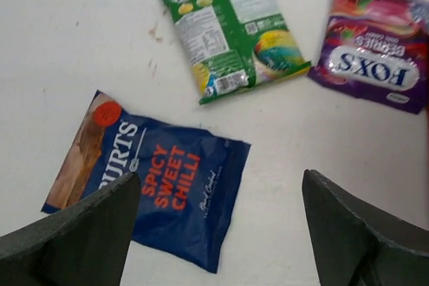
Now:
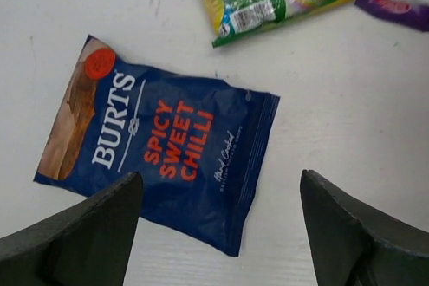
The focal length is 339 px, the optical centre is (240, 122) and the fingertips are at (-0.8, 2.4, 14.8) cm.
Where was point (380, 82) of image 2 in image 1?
[326, 135]
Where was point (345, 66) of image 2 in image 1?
[300, 122]
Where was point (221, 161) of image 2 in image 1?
[205, 193]
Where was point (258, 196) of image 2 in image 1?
[233, 224]
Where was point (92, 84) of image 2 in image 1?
[100, 130]
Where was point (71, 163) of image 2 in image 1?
[78, 195]
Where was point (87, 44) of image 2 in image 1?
[96, 98]
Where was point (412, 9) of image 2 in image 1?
[347, 82]
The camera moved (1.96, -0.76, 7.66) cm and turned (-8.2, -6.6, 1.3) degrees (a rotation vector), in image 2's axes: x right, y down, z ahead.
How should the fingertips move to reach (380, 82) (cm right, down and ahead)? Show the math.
Same point in image 1: (326, 135)
Lens distortion: small
Corrected for the turn = (326, 135) rotated by (8.2, 6.6, -1.3) degrees = (369, 83)
Parallax in x = 369 - 380 = -11 px
Pixels from centre = 369 - 240 = 129 px
Depth = (focal length · move right - pixels from centre · move ahead) / parallax = (339 · 1.96 - 129 · 7.66) / (-11) = (664.44 - 988.14) / (-11) = -323.7 / (-11) = 29.4 cm
Right of the camera = (x - centre x) · depth / focal length = (380 - 240) · 29.4 / 339 = 12.1 cm
Down from the camera = (y - centre y) · depth / focal length = (82 - 122) · 29.4 / 339 = -3.5 cm
Offset = (right, down, depth) - fingertips = (12.1, -3.5, 29.4) - (-0.8, 2.4, 14.8) = (12.9, -5.9, 14.6) cm
Is that point where the fingertips would close? no
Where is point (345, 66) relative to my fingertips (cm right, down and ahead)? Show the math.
Same point in image 1: (300, 122)
Lens distortion: small
Corrected for the turn = (300, 122) rotated by (8.2, 6.6, -1.3) degrees = (342, 71)
Parallax in y = 71 - 66 = 5 px, too small to triangulate
Depth by eye ≈ 29.0 cm
Right of the camera = (x - centre x) · depth / focal length = (345 - 240) · 29.0 / 339 = 9.0 cm
Down from the camera = (y - centre y) · depth / focal length = (66 - 122) · 29.0 / 339 = -4.8 cm
Offset = (right, down, depth) - fingertips = (9.0, -4.8, 29.0) - (-0.8, 2.4, 14.8) = (9.8, -7.2, 14.2) cm
Is that point where the fingertips would close? no
